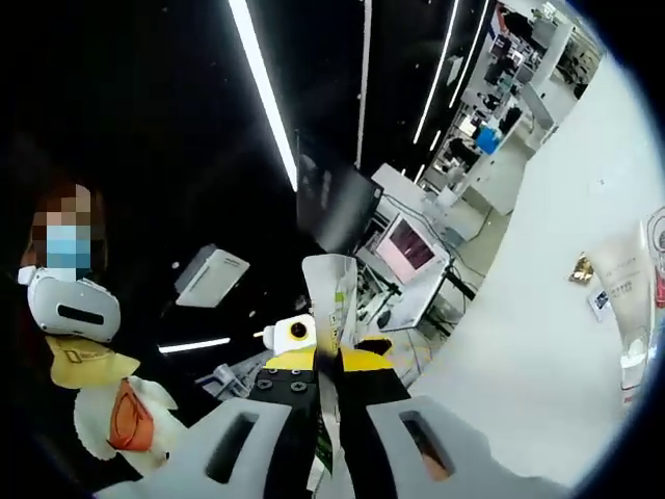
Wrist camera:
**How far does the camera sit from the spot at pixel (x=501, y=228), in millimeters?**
It's roughly 2259 millimeters from the lens.

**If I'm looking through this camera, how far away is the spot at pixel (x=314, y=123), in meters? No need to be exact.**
It's roughly 2.54 meters from the lens.

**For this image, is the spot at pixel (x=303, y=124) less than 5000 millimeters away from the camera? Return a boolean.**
true

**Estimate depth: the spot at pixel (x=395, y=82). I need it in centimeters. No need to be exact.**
Around 285 centimeters.

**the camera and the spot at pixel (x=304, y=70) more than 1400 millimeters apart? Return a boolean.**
true

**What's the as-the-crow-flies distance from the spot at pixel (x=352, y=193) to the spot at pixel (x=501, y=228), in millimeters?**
Around 2724 millimeters.

